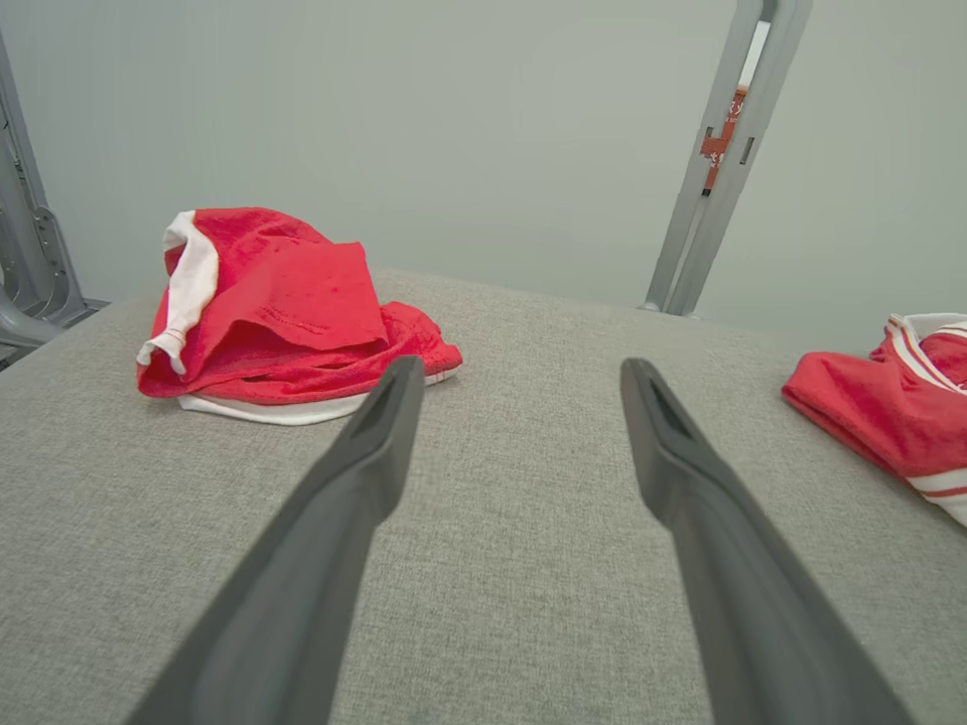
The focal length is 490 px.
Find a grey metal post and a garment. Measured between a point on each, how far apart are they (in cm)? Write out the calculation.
Grey metal post: at (20, 330), depth ≈ 73.3 cm
Garment: at (276, 343), depth ≈ 27.6 cm
Difference across the image ≈ 62.2 cm
Depth difference = 73.3 − 27.6 = 45.7 cm
Total distance = √(difference across the image² + depth difference²) = √(62.2² + 45.7²) = 77.2 cm
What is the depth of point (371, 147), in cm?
68.6
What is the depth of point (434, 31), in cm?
60.8
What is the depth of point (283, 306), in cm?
28.4
